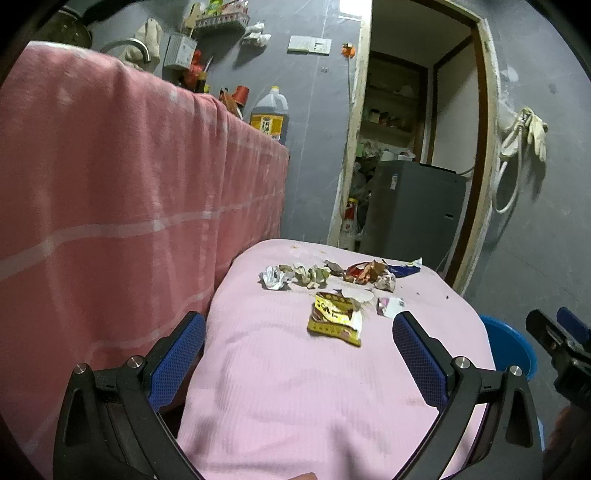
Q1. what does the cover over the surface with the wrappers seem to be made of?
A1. fabric

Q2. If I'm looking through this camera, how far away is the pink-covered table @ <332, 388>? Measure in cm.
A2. 17.8cm

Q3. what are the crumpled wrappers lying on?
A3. a cloth-covered table

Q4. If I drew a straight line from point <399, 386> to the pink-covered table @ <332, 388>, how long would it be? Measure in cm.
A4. 6.8cm

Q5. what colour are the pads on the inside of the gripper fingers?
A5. blue

